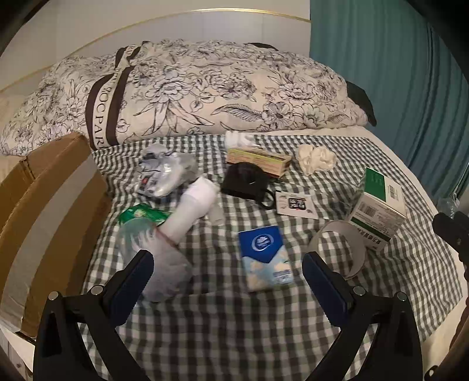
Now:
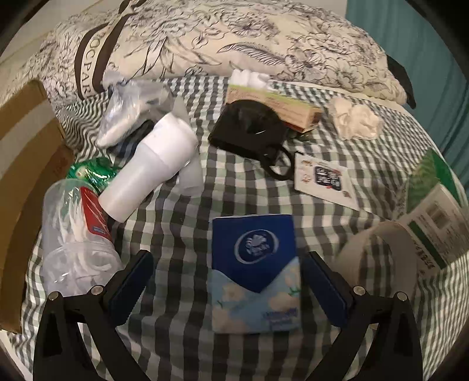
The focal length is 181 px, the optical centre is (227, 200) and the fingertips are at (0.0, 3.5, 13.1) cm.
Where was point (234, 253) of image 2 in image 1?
[252, 246]
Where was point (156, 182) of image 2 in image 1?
[196, 218]
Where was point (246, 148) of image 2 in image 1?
[246, 192]
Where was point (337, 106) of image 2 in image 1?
[301, 153]
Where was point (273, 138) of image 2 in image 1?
[261, 185]
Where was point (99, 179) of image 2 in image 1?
[153, 218]
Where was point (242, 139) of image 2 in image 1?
[243, 186]
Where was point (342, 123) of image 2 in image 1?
[306, 164]
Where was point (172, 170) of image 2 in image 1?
[206, 211]
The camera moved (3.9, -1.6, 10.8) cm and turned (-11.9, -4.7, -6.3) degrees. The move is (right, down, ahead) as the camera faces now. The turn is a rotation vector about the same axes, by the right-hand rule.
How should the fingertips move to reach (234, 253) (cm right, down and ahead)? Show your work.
In image 1: (252, 246)
Lens distortion: small
With the camera's turn undone = (252, 246) rotated by (11.9, 4.7, 6.3) degrees = (263, 211)
Disparity in y = 211 - 253 = -42 px
Pixels from centre = 211 - 200 = 11 px
Depth = (focal length * move down - pixels from centre * move ahead) / disparity = (181 * (-1.6) - 11 * 10.8) / (-42) = (-289.6 - 118.8) / (-42) = -408.4 / (-42) = 9.7 cm
Right of the camera = (x - centre x) * depth / focal length = (234 - 227) * 9.7 / 181 = 0.4 cm
Down from the camera = (y - centre y) * depth / focal length = (253 - 200) * 9.7 / 181 = 2.8 cm
From the fingertips = (right, down, depth) - fingertips = (0.4, 2.8, 9.7) - (0.0, 3.5, 13.1) = (0.4, -0.7, -3.4) cm
Would the fingertips close on that exact spot? maybe
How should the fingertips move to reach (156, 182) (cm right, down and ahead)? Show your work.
In image 1: (196, 218)
Lens distortion: too large to triangulate
Depth ≈ 14.2 cm
Right of the camera ≈ -6.0 cm
Down from the camera ≈ -1.5 cm
From the fingertips = (right, down, depth) - fingertips = (-6.0, -1.5, 14.2) - (0.0, 3.5, 13.1) = (-6.0, -5.0, 1.1) cm
Would the fingertips close on that exact spot? no
